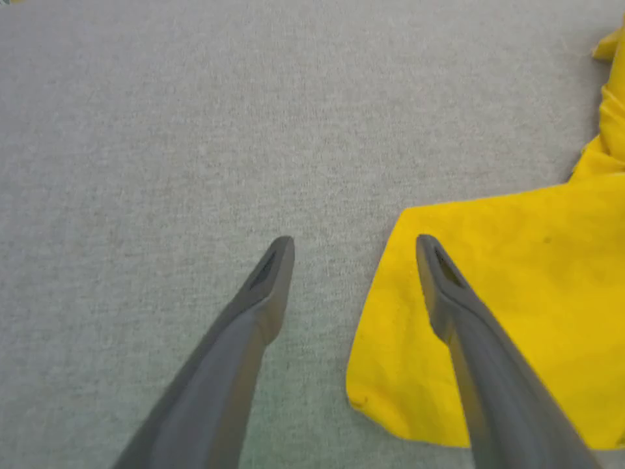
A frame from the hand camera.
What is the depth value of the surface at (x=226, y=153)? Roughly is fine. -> The depth is 17 cm.
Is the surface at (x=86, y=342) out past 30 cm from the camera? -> No
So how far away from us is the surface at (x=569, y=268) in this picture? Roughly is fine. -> It's about 12 cm away.
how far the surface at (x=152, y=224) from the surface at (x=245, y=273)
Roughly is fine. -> Roughly 5 cm.
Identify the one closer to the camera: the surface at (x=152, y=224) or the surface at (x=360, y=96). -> It looks like the surface at (x=152, y=224) is nearer.
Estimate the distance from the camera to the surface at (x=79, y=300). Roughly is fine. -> Maybe 14 cm.
